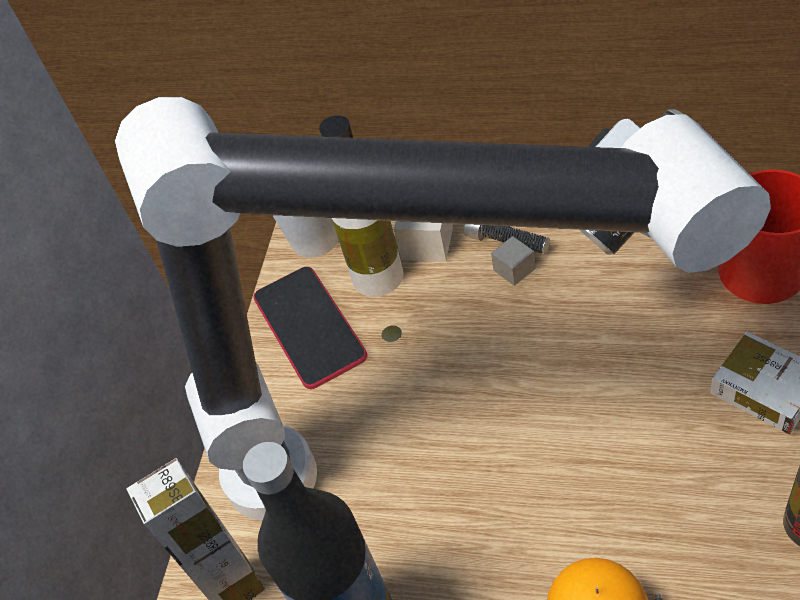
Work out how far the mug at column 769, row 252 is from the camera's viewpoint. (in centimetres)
95.0

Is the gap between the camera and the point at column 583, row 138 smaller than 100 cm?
No

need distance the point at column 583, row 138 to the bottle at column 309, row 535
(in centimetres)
198.7

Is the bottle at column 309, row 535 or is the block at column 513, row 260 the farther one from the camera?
block

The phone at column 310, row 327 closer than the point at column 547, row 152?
No

